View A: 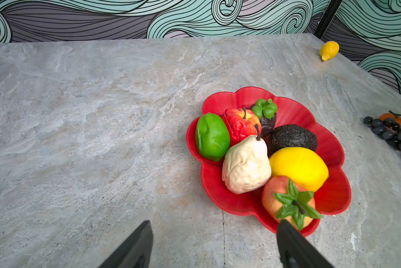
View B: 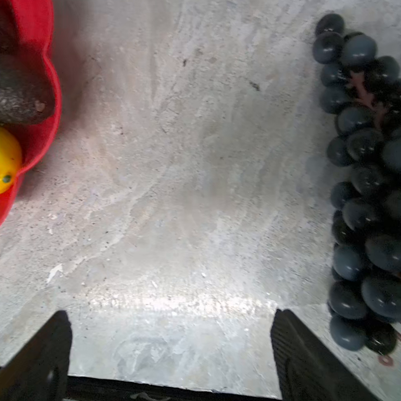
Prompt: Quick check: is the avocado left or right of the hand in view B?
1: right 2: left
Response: 2

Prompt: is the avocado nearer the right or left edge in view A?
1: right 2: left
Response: 1

